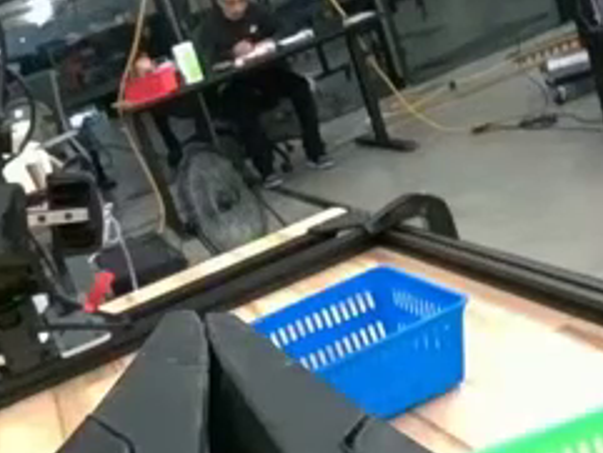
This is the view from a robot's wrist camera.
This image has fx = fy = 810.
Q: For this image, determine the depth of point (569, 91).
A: 507.7 centimetres
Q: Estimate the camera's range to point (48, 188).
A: 59.8 centimetres
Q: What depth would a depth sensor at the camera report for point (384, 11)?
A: 488.1 centimetres
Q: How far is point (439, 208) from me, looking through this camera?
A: 84.7 centimetres
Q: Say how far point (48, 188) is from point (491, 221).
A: 308.9 centimetres
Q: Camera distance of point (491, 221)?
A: 353.9 centimetres
